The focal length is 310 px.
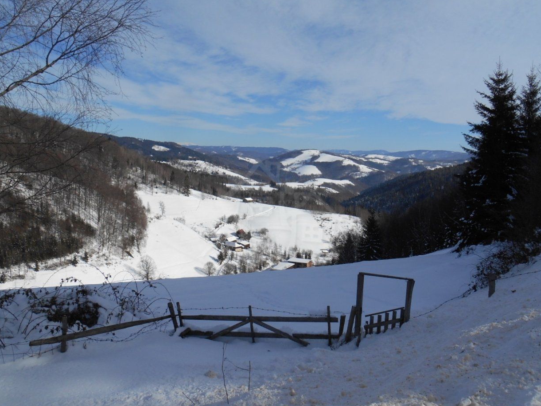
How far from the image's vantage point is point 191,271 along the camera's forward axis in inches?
1895

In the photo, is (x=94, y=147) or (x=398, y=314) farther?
(x=398, y=314)

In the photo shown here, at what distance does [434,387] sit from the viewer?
366 centimetres

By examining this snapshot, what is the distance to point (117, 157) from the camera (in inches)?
245

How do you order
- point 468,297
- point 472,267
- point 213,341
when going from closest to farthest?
1. point 213,341
2. point 468,297
3. point 472,267

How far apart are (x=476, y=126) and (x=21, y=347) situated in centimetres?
2097

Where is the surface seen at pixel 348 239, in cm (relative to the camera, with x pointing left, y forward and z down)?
(-1235, 4939, 573)

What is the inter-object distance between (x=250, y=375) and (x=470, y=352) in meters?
3.22

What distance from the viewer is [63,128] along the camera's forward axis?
358 cm

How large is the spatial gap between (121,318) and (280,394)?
4892 mm

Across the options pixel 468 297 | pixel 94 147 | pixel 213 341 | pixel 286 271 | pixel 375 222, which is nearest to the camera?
pixel 94 147

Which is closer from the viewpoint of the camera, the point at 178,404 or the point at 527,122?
the point at 178,404

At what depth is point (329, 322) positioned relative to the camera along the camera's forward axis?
6638mm

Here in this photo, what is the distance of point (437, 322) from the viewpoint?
23.3ft

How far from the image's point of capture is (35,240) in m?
5.36

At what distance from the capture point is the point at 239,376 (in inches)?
192

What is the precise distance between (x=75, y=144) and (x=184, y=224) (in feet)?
244

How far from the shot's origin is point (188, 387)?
14.5ft

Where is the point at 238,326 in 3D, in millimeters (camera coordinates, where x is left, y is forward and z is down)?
(688, 6814, 2698)

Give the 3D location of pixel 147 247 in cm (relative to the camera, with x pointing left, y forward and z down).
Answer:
(2036, 5261, 745)

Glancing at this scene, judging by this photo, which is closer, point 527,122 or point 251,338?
point 251,338

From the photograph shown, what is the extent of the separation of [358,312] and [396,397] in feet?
9.92

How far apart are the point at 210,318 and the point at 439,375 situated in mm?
4784
